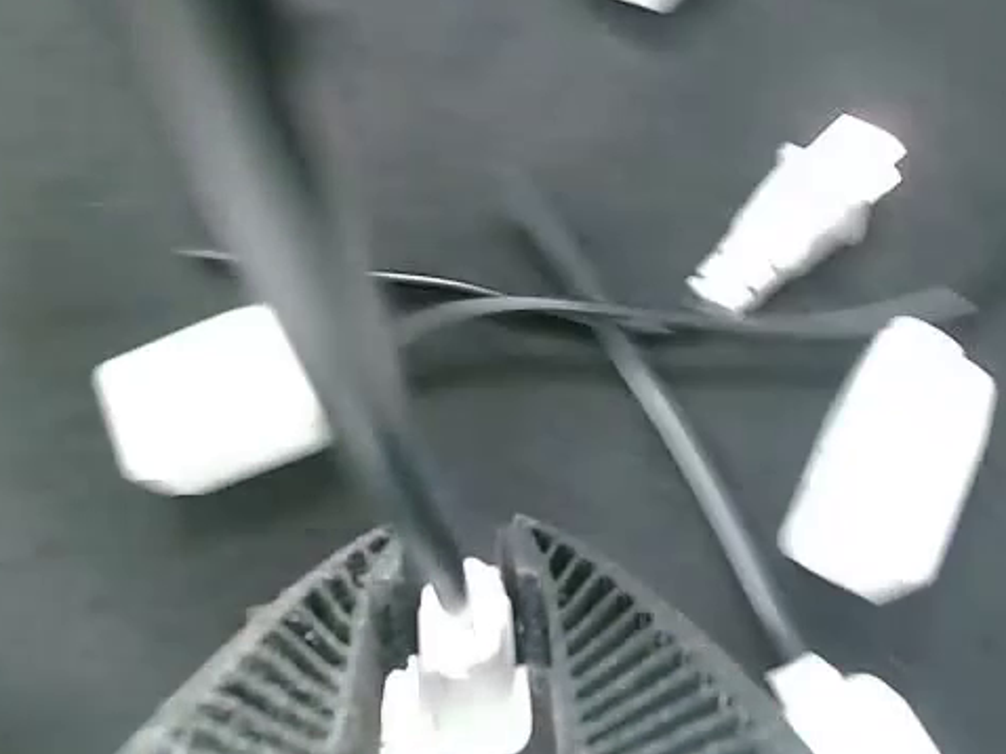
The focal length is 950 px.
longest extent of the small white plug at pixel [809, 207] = 0.059m.
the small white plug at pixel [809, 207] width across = 0.024m.
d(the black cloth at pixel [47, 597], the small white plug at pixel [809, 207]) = 0.196m.
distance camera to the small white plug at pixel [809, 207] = 0.224m.
